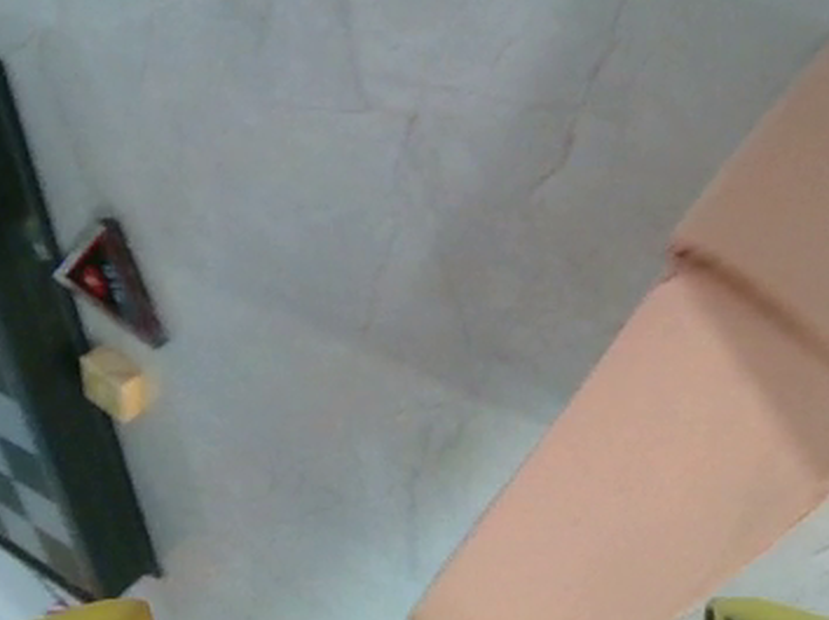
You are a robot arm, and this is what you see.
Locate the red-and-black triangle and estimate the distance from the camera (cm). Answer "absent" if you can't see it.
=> x=108, y=279, 43.1 cm
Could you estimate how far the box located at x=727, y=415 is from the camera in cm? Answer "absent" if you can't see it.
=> approx. 14.2 cm
